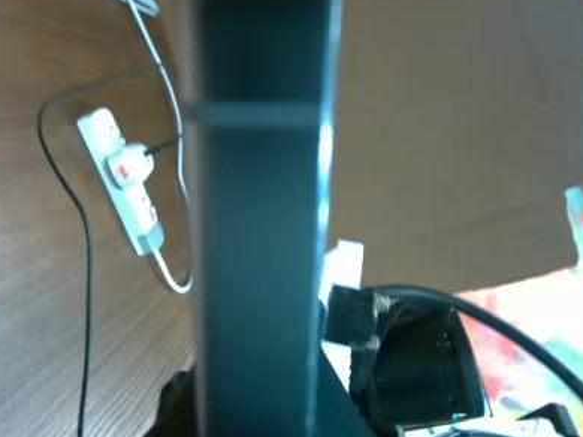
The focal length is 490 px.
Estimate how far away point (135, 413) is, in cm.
56.4
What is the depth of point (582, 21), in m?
0.86
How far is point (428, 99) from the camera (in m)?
0.93
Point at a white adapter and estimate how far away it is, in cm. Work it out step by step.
Pixel: (124, 163)
Edge pixels: (100, 109), (161, 244)
Apparent size = √((161 − 100)² + (244 − 109)²) = 148 px
Physical size ≈ 20.5 cm
Distance = focal length × physical size / apparent size = 490 × 20.5 / 148 = 67.9 cm
